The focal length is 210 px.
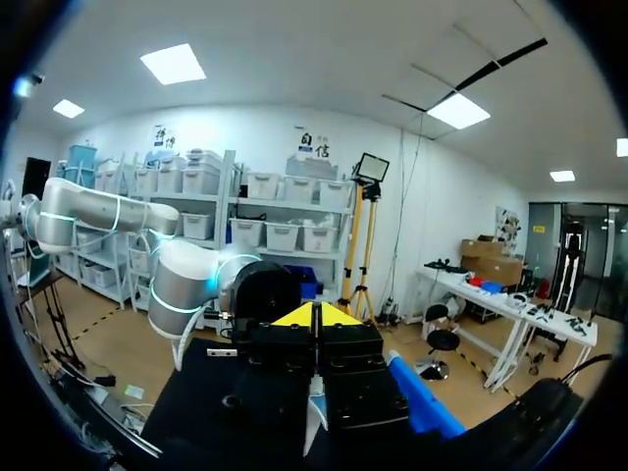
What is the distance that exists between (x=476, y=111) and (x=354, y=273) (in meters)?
2.429

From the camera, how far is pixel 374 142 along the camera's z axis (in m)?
2.432

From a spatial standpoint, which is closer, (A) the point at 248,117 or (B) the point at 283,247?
(B) the point at 283,247

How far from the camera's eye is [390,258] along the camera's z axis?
8.333ft

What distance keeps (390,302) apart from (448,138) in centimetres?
250.1

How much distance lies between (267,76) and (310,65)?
47.8 centimetres

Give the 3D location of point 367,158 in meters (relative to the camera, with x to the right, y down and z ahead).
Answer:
(0.393, -0.566, 1.562)

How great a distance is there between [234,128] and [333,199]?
152.1 centimetres

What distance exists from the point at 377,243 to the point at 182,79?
301.0 cm

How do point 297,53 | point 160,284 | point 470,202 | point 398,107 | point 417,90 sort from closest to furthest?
1. point 160,284
2. point 297,53
3. point 417,90
4. point 398,107
5. point 470,202

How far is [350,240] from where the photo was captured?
1.782 metres

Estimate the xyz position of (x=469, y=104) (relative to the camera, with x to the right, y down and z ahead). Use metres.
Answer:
(1.591, -1.312, 1.440)

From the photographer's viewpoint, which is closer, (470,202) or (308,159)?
(308,159)

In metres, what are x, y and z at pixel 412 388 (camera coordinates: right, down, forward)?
(0.152, 0.257, 0.235)

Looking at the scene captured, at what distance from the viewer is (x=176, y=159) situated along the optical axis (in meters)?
1.590

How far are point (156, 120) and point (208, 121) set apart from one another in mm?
909

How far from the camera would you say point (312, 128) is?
229.4 centimetres

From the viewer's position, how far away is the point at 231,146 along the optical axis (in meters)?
2.149

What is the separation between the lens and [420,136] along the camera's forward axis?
2528 mm

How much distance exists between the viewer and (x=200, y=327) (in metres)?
1.601

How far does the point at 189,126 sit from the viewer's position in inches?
79.96

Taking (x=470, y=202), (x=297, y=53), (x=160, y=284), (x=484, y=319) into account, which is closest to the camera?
(x=160, y=284)

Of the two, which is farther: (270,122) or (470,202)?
(470,202)
